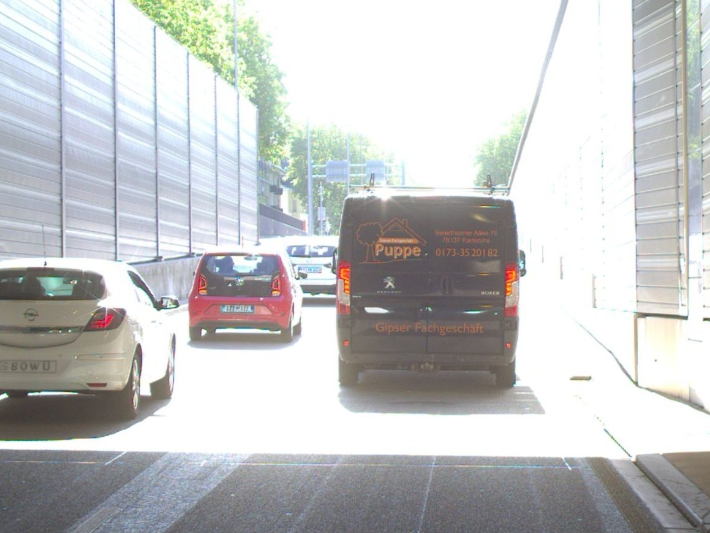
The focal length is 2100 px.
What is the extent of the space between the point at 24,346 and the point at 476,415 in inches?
176

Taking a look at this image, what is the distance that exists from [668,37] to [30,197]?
11.2 meters

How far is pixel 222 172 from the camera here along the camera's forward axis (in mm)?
50913

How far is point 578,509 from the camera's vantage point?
12753 millimetres

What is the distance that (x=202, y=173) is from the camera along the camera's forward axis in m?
47.5

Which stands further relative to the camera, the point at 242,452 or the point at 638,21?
the point at 638,21

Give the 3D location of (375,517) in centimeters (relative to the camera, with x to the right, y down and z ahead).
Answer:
(12, 146, 1232)

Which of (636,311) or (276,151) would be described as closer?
(636,311)

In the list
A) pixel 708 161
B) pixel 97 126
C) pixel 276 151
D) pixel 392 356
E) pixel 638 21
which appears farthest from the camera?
pixel 276 151

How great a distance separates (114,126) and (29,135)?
21.9ft

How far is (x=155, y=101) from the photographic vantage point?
4114cm

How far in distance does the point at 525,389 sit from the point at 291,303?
29.8 feet

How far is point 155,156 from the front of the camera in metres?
41.0

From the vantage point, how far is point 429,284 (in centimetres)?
2252

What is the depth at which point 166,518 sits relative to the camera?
12.1m

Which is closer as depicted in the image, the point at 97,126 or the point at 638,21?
the point at 638,21

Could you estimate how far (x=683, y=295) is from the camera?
2174 cm

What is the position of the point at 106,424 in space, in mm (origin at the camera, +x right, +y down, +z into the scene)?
(-2165, 1370, 18392)

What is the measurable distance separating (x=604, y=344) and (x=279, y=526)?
747 inches

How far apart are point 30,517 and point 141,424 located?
252 inches

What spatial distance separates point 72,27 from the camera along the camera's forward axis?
33.1 metres

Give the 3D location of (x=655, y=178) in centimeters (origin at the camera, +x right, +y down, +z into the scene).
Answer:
(332, -97, 2305)

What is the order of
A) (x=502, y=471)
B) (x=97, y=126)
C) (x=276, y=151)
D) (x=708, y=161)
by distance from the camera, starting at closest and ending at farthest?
(x=502, y=471) < (x=708, y=161) < (x=97, y=126) < (x=276, y=151)
